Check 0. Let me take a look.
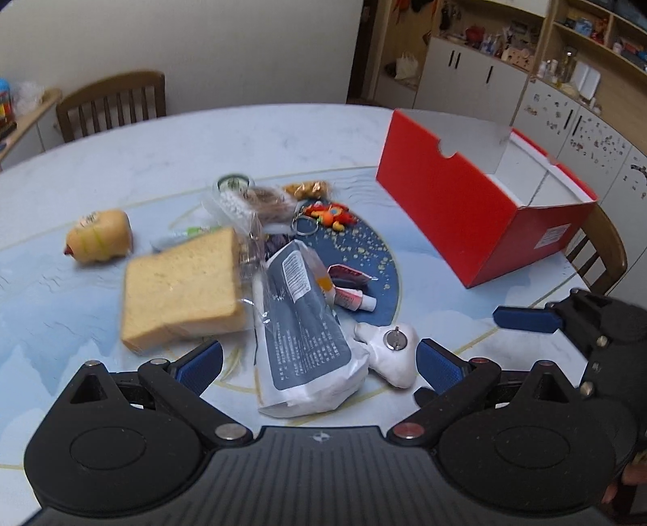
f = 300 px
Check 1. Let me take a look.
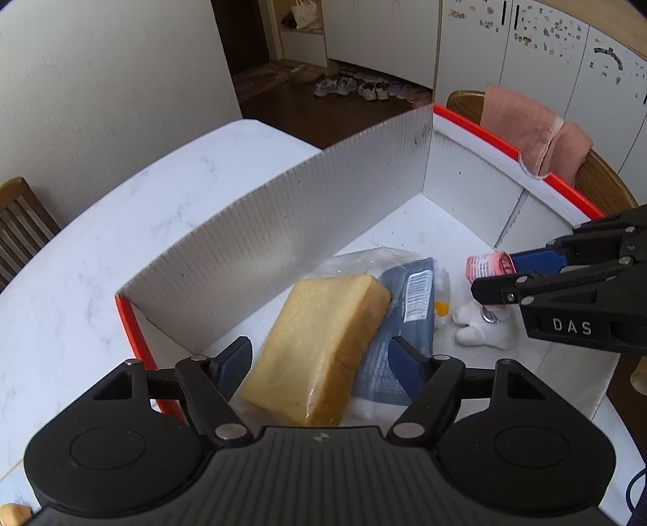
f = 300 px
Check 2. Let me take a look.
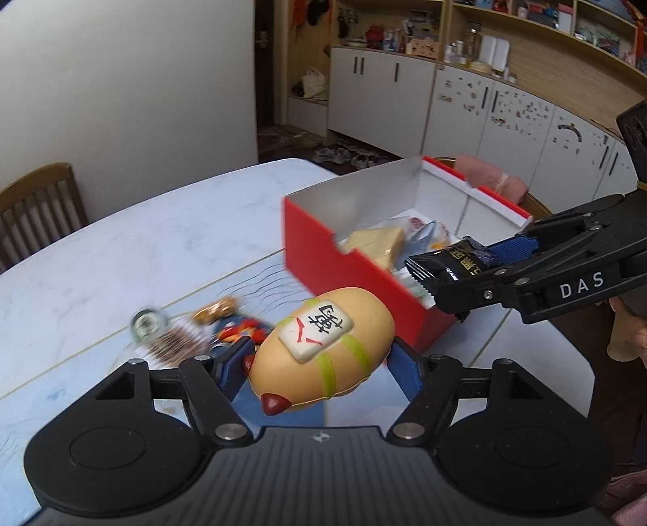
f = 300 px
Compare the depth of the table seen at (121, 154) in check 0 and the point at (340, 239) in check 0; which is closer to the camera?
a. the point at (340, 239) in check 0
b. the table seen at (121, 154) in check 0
a. the point at (340, 239) in check 0

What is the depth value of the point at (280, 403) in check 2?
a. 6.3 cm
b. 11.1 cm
b. 11.1 cm

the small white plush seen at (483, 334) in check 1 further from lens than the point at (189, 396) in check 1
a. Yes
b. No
a. Yes

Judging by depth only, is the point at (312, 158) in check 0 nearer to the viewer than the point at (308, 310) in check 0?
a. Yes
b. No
b. No

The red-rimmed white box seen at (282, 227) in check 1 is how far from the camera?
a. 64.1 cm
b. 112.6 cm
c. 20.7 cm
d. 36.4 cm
c. 20.7 cm

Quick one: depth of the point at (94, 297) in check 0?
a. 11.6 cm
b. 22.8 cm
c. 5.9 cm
b. 22.8 cm

